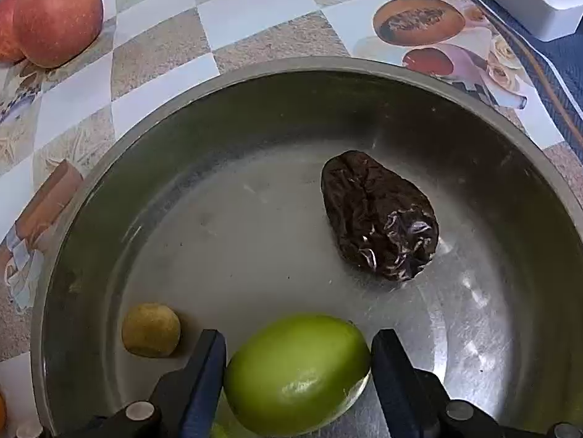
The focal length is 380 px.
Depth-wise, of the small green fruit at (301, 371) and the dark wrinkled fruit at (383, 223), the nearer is the small green fruit.
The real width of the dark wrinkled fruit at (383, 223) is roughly 3.6 centimetres.
